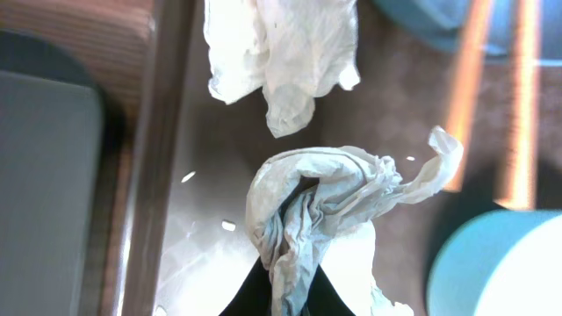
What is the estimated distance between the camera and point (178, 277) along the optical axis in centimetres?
14.2

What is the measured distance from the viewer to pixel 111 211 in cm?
13.4

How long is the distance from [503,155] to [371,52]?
105 millimetres

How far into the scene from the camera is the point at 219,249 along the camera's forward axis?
0.475 feet

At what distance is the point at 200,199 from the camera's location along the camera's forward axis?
0.141m

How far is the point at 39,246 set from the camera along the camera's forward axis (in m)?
0.130

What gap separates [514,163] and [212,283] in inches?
5.47

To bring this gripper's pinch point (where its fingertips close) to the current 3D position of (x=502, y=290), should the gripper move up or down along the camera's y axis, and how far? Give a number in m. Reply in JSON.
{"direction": "down", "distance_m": 0.025}

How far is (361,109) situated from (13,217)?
0.174 meters

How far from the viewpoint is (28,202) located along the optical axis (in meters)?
0.128

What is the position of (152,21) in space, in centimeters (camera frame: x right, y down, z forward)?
(-6.1, -6.4, 13.3)

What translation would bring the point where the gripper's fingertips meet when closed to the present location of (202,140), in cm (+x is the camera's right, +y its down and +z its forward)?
(-3.9, -4.3, 4.4)

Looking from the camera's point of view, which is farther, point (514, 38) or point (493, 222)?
point (493, 222)

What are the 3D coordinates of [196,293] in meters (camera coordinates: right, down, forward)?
(-0.044, 0.069, 0.144)

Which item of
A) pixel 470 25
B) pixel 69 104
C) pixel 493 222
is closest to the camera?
pixel 470 25

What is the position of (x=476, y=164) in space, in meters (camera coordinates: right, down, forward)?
(0.115, 0.004, 0.169)

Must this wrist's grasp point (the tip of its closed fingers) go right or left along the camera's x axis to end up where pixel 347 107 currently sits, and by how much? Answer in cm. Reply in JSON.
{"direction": "right", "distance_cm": 3.5}

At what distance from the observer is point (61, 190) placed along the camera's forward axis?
0.130 m

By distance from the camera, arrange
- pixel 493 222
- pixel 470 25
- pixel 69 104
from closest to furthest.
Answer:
pixel 470 25, pixel 69 104, pixel 493 222

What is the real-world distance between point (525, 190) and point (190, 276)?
0.472 feet

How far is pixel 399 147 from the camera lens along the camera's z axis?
0.522 feet

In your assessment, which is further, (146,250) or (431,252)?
(431,252)

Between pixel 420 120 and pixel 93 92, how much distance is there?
0.549 feet

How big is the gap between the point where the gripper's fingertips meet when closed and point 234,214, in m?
0.055

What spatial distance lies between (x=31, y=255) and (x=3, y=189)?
0.106 feet

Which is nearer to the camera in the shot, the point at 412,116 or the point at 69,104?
the point at 69,104

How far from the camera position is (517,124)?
0.097 metres
